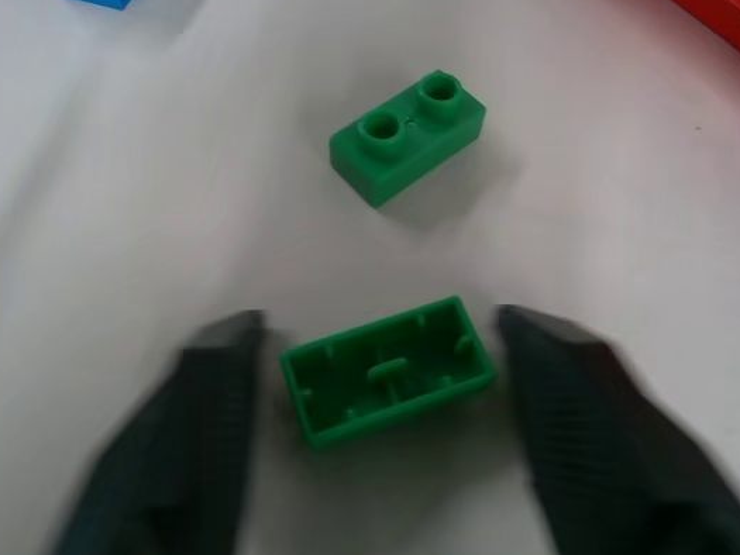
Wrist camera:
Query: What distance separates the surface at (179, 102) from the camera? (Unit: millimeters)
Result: I'd say 132 mm.
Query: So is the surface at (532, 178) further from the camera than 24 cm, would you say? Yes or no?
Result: No
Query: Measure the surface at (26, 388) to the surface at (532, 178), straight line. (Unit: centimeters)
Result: Just about 11.4 cm.
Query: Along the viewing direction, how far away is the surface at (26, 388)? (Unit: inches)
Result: Depth: 4.0 in.
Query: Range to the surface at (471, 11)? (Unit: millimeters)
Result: That's 147 mm.
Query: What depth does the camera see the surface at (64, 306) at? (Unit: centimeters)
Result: Maybe 11.0 cm.
